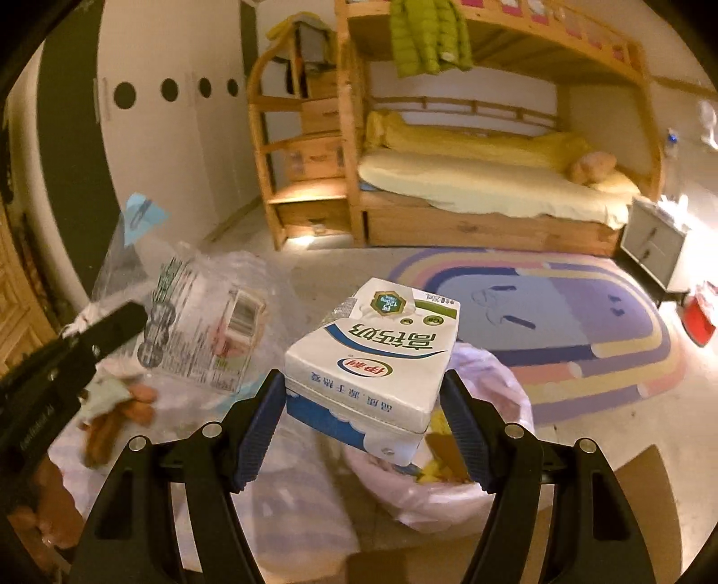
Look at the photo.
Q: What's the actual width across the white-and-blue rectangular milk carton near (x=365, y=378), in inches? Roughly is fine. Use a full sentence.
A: The real width of the white-and-blue rectangular milk carton near (x=365, y=378) is roughly 2 inches.
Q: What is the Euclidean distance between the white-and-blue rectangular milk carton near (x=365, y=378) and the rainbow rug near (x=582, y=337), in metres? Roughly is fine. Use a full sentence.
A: The segment joining the white-and-blue rectangular milk carton near (x=365, y=378) and the rainbow rug near (x=582, y=337) has a length of 1.00 metres.
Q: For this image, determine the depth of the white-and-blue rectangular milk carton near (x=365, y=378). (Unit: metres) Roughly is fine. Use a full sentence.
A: In camera coordinates, the white-and-blue rectangular milk carton near (x=365, y=378) has a depth of 0.10 metres.
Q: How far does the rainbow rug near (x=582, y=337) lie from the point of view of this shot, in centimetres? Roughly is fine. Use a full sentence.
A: The rainbow rug near (x=582, y=337) appears at a camera distance of 74 centimetres.
